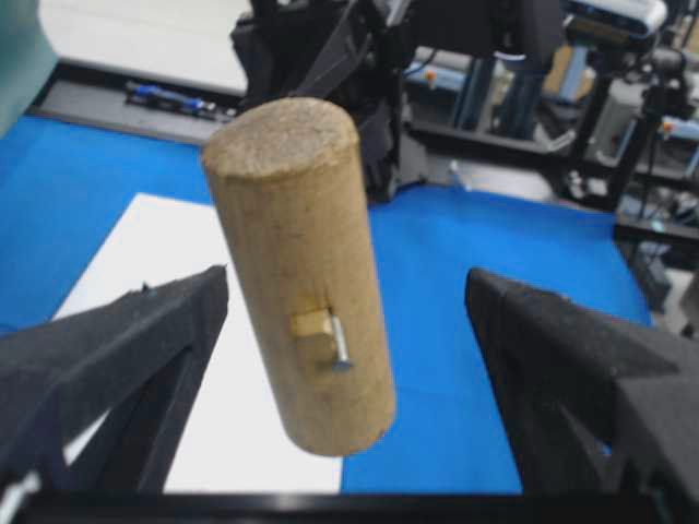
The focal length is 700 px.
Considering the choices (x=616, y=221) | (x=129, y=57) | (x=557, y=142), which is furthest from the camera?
(x=129, y=57)

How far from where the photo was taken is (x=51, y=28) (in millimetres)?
2728

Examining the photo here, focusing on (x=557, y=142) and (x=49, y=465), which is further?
(x=557, y=142)

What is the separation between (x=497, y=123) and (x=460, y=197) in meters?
1.289

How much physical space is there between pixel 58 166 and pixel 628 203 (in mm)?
690

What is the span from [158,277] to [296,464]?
217 mm

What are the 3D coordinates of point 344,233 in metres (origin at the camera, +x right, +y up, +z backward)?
(0.002, 0.007, -0.180)

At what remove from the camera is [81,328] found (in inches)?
4.49

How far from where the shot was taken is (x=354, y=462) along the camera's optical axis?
0.465 meters

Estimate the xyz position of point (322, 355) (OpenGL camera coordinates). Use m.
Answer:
(-0.004, -0.027, -0.192)

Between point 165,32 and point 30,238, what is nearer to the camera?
point 30,238

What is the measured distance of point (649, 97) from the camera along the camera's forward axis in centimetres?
79.8

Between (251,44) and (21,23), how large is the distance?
61.9 centimetres

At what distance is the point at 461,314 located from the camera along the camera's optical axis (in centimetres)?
62.3

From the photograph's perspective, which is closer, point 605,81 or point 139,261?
point 139,261

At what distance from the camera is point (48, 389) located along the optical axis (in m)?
0.092

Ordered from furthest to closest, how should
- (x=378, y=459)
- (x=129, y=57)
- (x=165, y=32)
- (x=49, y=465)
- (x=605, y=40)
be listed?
1. (x=165, y=32)
2. (x=129, y=57)
3. (x=605, y=40)
4. (x=378, y=459)
5. (x=49, y=465)

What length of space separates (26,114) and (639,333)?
2.641 feet

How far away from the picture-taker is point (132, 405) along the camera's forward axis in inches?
5.31

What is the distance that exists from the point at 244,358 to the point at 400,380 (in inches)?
4.79

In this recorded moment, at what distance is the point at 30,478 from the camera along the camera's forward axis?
0.088 m

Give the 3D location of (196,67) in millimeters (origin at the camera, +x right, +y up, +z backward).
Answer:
(-543, 736, -2663)

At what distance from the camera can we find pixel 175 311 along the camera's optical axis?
130 mm
